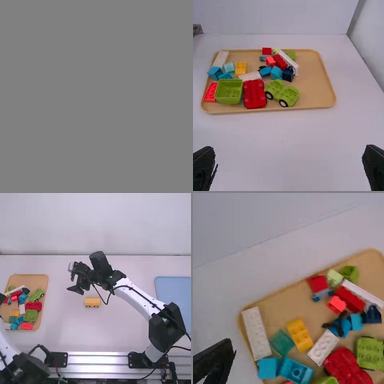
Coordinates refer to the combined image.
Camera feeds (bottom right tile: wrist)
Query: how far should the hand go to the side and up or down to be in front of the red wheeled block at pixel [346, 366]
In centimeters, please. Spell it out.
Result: right seven centimetres and down eighteen centimetres
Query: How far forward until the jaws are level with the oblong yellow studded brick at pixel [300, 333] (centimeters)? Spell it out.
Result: sixteen centimetres
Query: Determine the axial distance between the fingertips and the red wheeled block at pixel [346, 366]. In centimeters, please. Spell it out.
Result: twelve centimetres
